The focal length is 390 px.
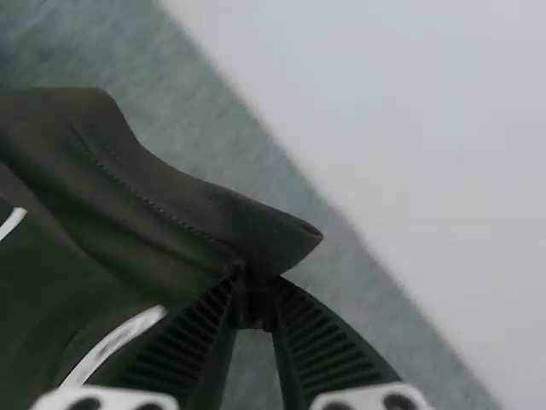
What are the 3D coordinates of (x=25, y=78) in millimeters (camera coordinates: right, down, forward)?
(-159, -80, 251)

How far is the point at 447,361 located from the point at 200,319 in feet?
1.472

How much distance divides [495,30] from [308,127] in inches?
6.38

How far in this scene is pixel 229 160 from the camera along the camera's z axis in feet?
1.101

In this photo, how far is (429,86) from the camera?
26.9 centimetres

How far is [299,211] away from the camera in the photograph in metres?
0.371

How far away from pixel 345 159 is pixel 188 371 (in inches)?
11.69

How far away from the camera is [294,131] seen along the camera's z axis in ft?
1.195

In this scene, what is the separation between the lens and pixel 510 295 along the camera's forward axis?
0.363 metres

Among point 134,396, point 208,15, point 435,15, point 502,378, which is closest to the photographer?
point 134,396

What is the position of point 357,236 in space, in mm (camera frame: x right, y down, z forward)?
(93, 37, 413)

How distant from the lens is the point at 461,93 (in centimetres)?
26.0

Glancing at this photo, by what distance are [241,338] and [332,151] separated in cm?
18.3

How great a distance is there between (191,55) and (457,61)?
211 mm

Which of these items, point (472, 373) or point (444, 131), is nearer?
point (444, 131)

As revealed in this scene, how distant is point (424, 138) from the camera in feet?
0.978

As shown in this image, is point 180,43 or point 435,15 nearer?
point 435,15

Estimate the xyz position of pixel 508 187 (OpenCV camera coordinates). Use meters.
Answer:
(0.177, -0.011, 0.288)

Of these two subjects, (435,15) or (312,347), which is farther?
(435,15)

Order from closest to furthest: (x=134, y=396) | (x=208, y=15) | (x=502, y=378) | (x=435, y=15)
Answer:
(x=134, y=396) < (x=435, y=15) < (x=208, y=15) < (x=502, y=378)

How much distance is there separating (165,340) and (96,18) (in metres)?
0.283

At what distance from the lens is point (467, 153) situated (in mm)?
287

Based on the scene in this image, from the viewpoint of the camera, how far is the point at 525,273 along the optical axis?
335 millimetres
